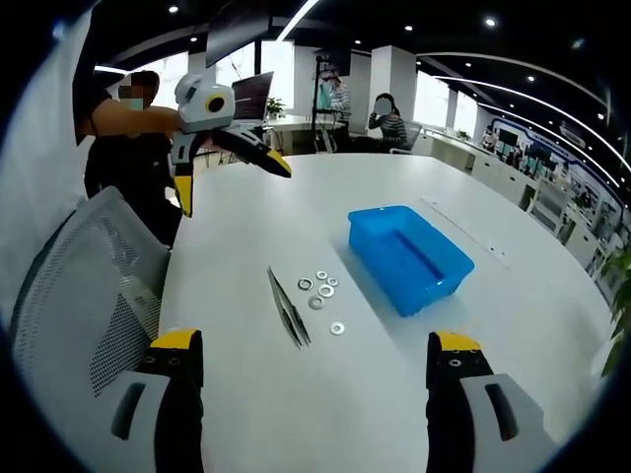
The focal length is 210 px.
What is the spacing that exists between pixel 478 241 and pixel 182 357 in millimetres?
504

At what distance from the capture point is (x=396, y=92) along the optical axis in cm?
312.7

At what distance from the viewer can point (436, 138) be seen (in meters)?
2.398

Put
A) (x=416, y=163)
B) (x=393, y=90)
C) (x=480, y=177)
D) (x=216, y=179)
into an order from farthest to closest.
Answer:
1. (x=393, y=90)
2. (x=480, y=177)
3. (x=416, y=163)
4. (x=216, y=179)

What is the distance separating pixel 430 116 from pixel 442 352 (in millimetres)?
6008

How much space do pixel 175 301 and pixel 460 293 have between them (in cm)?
39.9

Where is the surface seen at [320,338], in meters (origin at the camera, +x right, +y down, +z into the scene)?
(0.004, 0.103, 0.201)

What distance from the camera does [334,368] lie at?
0.174m

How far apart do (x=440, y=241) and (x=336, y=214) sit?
205 millimetres

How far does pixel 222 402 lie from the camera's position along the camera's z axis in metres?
0.133

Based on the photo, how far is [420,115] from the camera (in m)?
4.077

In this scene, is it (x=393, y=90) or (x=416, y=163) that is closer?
(x=416, y=163)

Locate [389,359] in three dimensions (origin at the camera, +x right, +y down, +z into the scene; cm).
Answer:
(7.5, 12.2, 18.0)

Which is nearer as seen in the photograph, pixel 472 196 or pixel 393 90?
pixel 472 196

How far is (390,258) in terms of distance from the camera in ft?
0.759

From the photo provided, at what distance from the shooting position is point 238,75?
2.761 meters

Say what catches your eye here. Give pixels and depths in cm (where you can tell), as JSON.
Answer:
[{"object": "grey mesh chair", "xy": [84, 295]}, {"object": "tweezers", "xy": [287, 306], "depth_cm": 23.2}]

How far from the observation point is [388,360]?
179 mm
